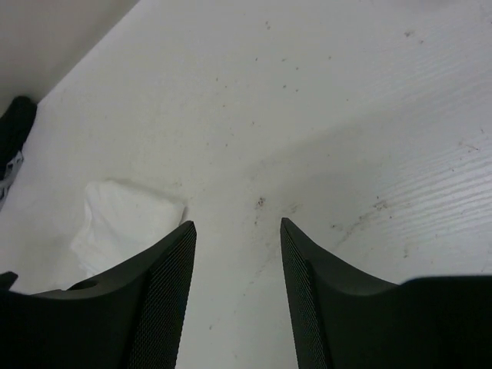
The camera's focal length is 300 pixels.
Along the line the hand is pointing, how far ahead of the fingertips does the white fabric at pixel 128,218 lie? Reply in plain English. The white fabric at pixel 128,218 lies ahead of the gripper tips, along the gripper axis, by 0.104 meters.
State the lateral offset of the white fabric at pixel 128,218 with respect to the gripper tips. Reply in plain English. Relative to the jaws, the side-to-side position of the white fabric at pixel 128,218 is 0.123 meters left.
